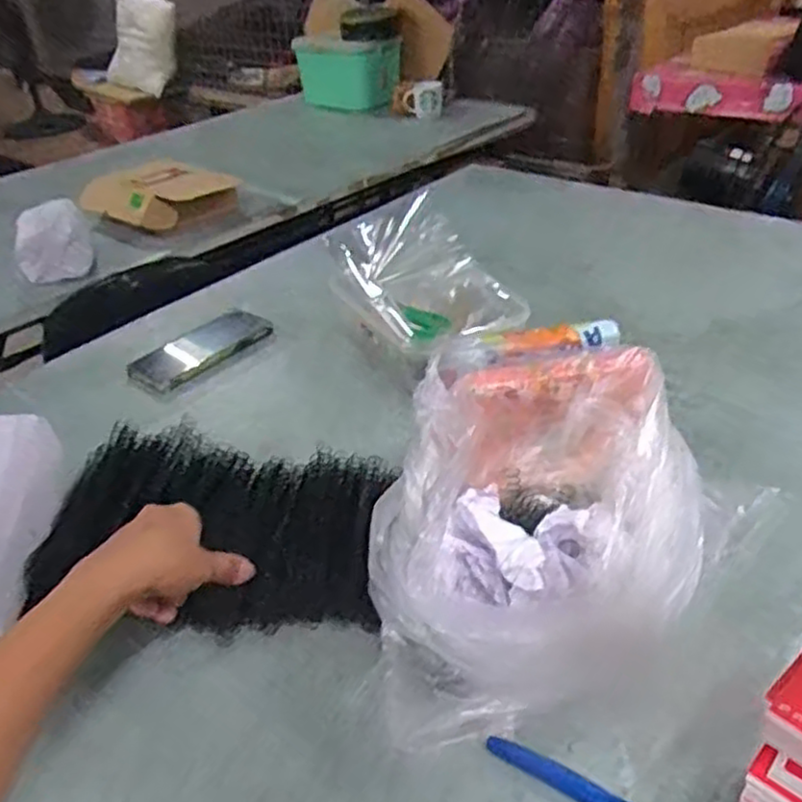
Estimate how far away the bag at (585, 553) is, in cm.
54.9
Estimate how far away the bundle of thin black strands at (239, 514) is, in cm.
60.8
